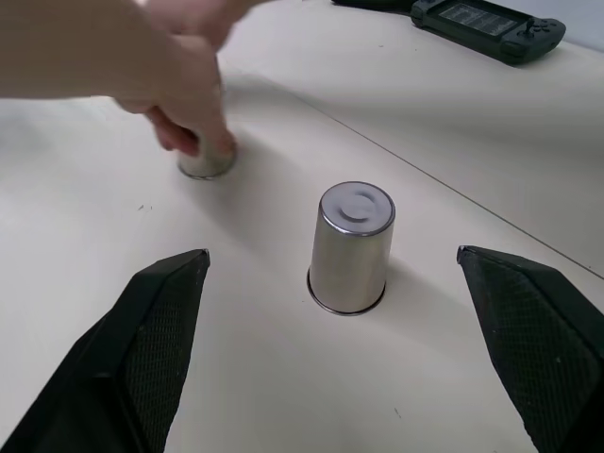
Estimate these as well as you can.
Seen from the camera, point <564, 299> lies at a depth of 6.7 centimetres.
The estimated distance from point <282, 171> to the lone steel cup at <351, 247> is 15.5 centimetres.
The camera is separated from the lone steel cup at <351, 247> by 21.0 centimetres.
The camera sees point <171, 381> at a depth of 7.2 centimetres.
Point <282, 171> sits 34.4 centimetres from the camera.
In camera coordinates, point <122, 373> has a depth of 5.6 centimetres.
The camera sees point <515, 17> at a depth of 51.4 centimetres.
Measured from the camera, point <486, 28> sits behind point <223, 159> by 16.8 centimetres.
